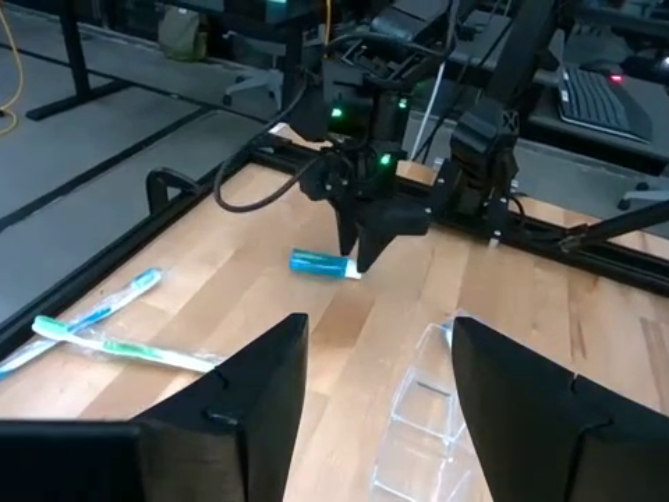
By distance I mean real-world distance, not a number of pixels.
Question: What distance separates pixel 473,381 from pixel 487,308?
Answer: 50.1 cm

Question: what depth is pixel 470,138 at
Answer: 59.6 cm

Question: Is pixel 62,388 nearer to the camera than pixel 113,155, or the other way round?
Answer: pixel 62,388

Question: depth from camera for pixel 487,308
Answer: 56.3 cm

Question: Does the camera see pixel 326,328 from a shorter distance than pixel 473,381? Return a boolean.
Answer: false

